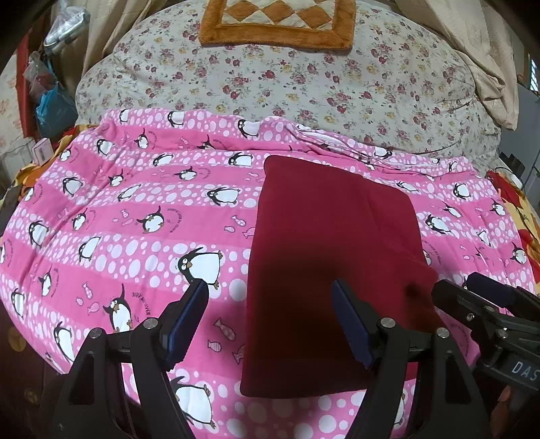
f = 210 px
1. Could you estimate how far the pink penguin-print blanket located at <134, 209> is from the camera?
0.285 m.
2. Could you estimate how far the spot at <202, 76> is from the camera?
0.422 m.
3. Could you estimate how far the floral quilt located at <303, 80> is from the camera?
0.421 m.
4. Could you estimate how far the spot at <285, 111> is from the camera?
0.428 m.
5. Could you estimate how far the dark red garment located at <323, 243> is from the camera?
0.179 m.
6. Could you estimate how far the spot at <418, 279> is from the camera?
0.150 m.
